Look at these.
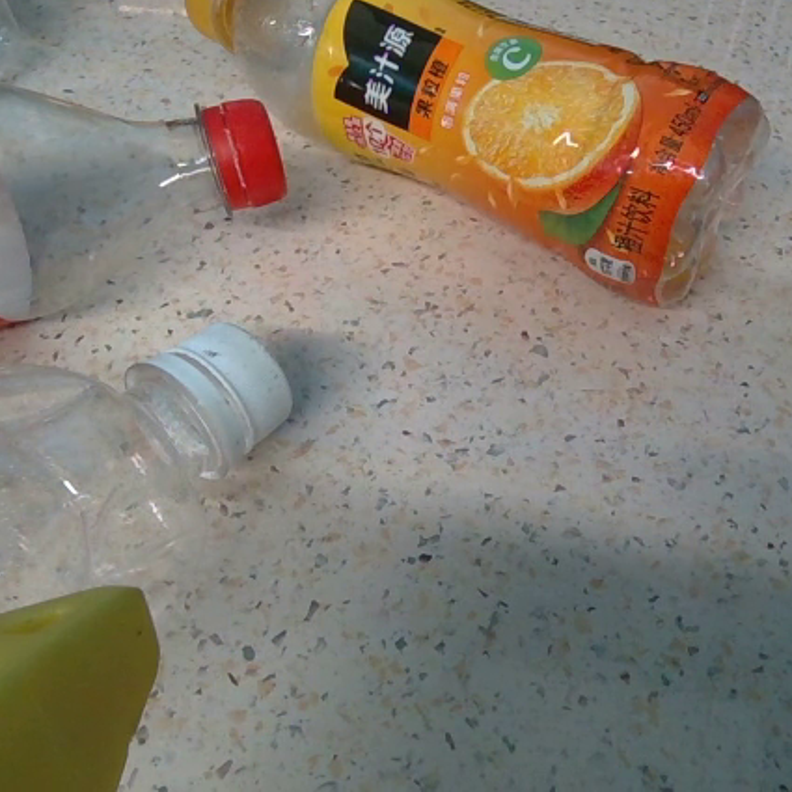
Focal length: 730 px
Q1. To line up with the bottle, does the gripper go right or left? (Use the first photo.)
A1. right

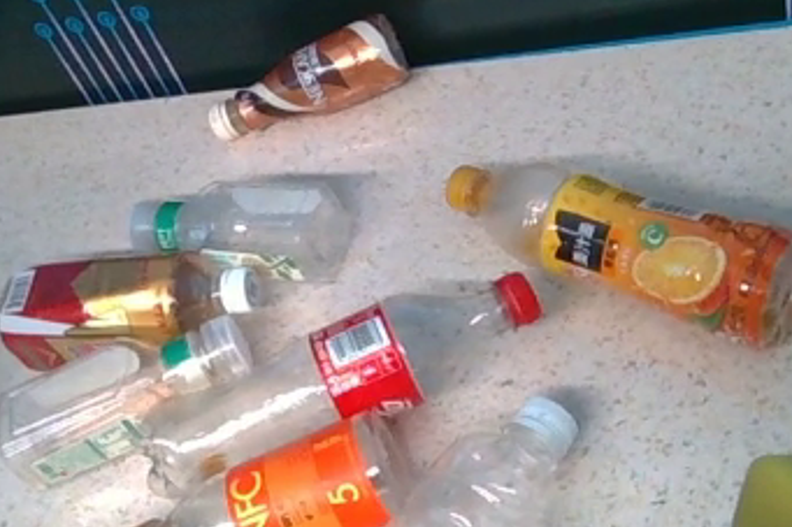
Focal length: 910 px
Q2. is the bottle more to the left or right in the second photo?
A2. right

